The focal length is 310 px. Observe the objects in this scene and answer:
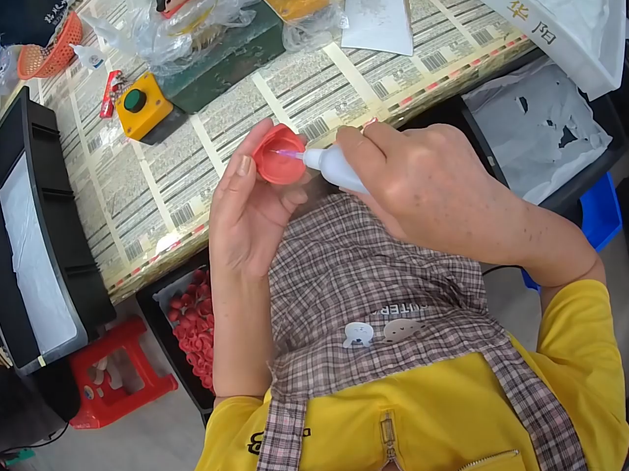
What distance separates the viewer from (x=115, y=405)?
860 millimetres

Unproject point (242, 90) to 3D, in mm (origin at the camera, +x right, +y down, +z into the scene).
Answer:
(-88, -181, 342)

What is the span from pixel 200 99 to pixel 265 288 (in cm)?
24.0

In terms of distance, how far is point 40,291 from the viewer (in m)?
0.39

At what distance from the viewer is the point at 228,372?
1.140ft

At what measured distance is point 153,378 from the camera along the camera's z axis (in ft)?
3.73

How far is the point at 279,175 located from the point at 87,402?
120.6cm

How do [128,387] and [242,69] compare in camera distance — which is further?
[128,387]

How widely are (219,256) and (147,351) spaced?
4.119 ft

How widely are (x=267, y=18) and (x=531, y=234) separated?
0.33 meters

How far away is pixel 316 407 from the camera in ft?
0.81

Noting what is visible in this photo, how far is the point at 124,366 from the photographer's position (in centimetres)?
132.5

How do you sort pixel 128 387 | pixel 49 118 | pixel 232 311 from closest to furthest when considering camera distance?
pixel 232 311 < pixel 49 118 < pixel 128 387

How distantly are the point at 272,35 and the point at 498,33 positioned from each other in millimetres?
318

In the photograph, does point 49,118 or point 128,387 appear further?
point 128,387

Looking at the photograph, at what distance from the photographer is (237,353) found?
33.1cm

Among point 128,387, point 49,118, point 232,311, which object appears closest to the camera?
point 232,311

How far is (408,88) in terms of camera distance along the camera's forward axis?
319mm

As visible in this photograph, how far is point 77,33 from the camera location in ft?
1.12

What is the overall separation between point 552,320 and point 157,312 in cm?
103.0

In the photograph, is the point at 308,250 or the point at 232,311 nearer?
the point at 232,311

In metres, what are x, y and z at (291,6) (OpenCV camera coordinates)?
(-0.018, -0.251, 0.265)

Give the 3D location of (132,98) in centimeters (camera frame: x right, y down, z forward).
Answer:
(-21.4, -16.2, 28.7)
